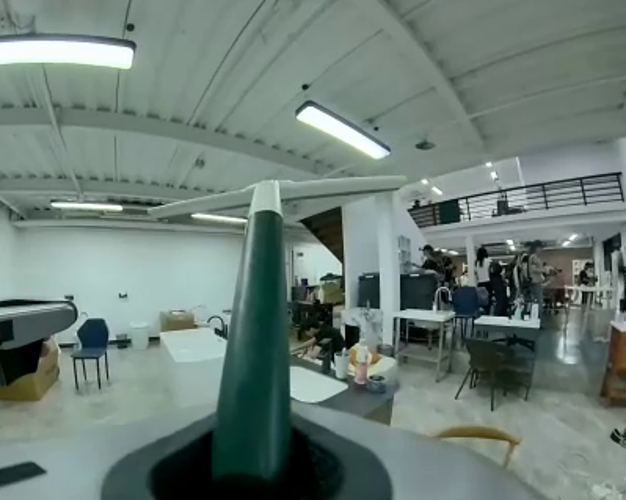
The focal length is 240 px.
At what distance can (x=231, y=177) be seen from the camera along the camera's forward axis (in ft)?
11.925

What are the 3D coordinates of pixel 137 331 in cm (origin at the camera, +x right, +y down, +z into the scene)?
(-331.0, 153.9, 353.6)

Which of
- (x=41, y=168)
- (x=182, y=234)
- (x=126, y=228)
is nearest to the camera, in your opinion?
(x=41, y=168)

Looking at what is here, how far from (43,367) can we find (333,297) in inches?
192.02

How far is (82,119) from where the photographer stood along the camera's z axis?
1.420 m

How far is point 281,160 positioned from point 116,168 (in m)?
2.369

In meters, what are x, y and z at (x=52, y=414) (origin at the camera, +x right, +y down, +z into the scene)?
(-2.430, 1.583, 1.061)

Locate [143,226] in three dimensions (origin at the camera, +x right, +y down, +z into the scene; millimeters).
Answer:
(-3470, -584, 4128)

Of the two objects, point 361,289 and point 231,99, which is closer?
point 231,99

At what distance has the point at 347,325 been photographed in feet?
11.867

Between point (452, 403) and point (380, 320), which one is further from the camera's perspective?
point (380, 320)

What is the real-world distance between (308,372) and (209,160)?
2.957 meters

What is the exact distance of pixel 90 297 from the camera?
10.943 ft

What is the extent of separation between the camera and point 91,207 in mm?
2775

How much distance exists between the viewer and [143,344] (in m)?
3.577

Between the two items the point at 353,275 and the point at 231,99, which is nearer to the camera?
the point at 231,99

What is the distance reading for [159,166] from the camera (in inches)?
112.83

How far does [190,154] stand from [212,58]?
1543mm

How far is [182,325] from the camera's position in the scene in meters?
4.127

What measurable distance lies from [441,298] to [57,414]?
16.247 ft

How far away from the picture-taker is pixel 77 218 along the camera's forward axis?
3197mm

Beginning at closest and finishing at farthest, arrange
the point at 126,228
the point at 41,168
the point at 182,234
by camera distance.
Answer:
1. the point at 41,168
2. the point at 126,228
3. the point at 182,234

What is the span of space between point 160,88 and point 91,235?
3925 millimetres
